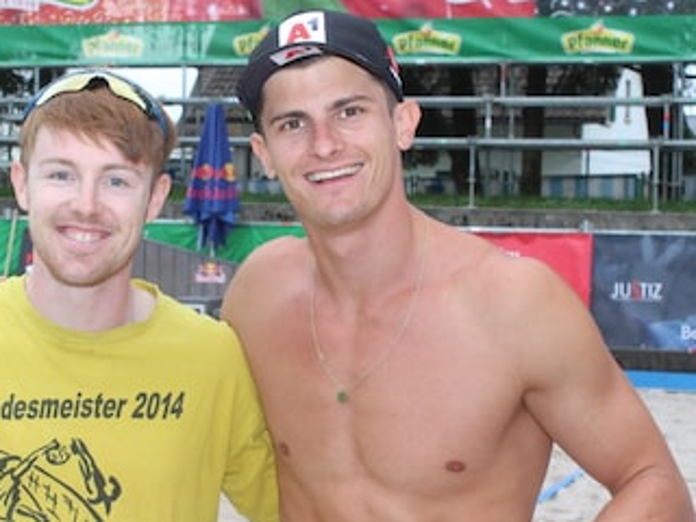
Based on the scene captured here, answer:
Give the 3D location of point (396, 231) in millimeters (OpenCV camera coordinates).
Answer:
(95, -58, 2274)

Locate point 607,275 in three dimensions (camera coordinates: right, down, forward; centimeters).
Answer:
(244, 14, 1110)

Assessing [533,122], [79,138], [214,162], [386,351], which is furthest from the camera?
[533,122]

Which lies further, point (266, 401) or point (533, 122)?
point (533, 122)

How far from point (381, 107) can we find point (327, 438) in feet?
2.13

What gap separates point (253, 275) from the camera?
8.22 feet

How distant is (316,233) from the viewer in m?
2.27

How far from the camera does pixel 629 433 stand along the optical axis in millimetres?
2091

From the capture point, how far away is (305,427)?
2.25m

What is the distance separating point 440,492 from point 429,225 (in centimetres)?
54

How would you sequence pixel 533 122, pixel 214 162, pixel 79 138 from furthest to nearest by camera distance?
pixel 533 122 > pixel 214 162 > pixel 79 138

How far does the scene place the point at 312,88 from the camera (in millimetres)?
2151

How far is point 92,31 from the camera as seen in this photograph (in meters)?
14.1

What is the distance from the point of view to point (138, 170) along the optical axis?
1950 mm

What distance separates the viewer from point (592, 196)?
14656 mm

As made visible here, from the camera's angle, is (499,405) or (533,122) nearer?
(499,405)

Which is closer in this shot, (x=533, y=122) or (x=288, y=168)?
(x=288, y=168)

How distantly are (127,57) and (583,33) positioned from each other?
5.44 meters

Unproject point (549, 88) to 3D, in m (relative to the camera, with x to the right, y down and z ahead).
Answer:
(2.80, -2.42, 16.44)

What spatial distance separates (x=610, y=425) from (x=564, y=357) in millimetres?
145

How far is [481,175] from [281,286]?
13.2 metres

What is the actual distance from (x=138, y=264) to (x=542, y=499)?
643cm

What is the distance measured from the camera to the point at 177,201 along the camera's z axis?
13.7 meters
